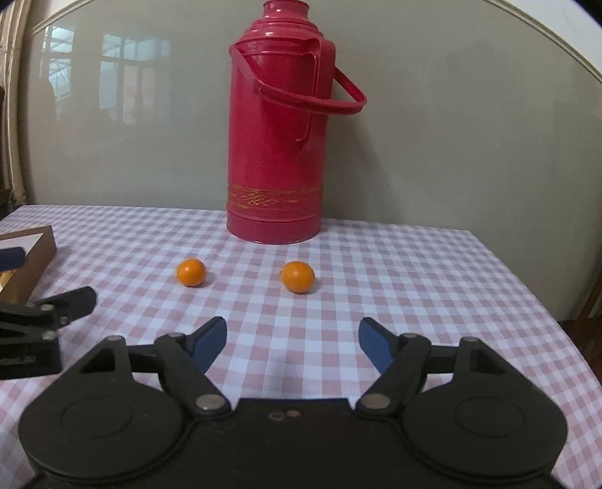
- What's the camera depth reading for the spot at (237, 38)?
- Roughly 15 inches.
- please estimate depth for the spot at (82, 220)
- About 17 inches from the camera.
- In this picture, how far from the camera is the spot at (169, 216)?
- Somewhere near 19 inches.
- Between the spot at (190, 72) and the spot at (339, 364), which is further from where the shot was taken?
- The spot at (190, 72), I'd say.
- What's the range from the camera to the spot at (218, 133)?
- 19 inches.
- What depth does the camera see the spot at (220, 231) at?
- The spot at (220, 231) sits about 17 inches away.
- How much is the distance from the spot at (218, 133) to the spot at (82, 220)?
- approx 13 inches
